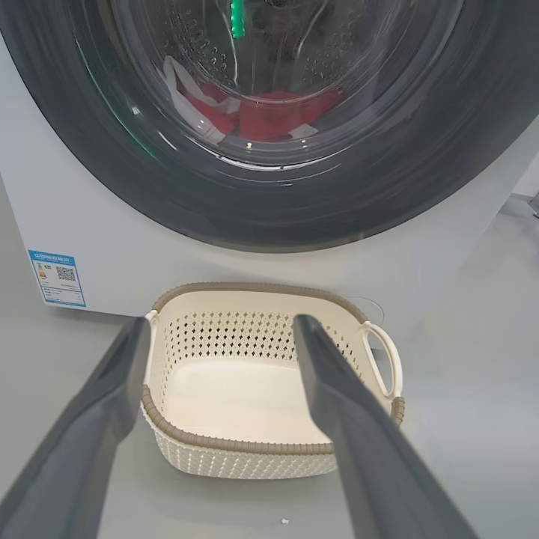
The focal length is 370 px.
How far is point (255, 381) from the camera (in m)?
0.460
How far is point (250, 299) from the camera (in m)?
0.411
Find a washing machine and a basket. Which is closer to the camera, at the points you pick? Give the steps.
Washing machine: at (254, 141), depth ~ 31.7 cm
Basket: at (224, 394), depth ~ 44.3 cm
Comparison: 31.7 < 44.3
Closer to the camera: washing machine
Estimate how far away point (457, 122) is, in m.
0.273
